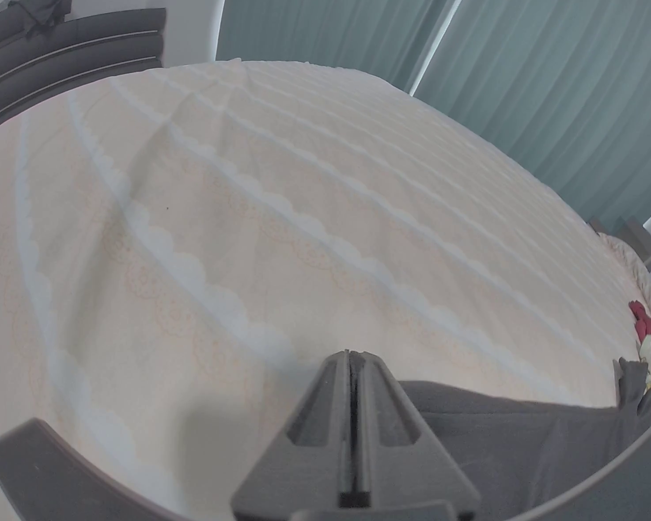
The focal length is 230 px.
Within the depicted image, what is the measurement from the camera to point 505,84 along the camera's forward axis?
29.02 inches

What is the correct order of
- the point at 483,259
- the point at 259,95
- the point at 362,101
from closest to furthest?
the point at 483,259 < the point at 259,95 < the point at 362,101

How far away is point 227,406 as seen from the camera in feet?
0.276

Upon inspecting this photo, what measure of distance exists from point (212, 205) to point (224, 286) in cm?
6.1

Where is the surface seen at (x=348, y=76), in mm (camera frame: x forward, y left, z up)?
(642, -65, 632)

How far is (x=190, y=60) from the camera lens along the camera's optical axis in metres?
1.212

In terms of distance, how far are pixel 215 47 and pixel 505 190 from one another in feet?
7.081

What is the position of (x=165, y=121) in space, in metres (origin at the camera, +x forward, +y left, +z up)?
(0.189, 0.171, 0.138)

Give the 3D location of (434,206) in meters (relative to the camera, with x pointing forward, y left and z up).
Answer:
(0.226, -0.117, 0.057)

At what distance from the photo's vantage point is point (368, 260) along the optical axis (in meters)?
0.153

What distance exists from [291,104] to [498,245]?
1.141 ft

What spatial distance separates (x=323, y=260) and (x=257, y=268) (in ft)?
0.132

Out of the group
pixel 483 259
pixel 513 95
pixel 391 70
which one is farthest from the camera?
pixel 391 70

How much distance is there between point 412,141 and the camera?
1.151ft

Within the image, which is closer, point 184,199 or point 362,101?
point 184,199

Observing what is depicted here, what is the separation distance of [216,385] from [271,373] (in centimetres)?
2.4

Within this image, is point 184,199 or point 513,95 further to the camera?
point 513,95

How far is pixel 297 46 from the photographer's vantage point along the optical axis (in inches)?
43.75

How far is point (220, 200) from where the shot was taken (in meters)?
0.148

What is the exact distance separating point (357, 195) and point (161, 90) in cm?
31.7

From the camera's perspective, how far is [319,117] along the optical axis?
0.958ft

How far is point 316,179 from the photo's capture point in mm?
194

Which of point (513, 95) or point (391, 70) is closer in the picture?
point (513, 95)
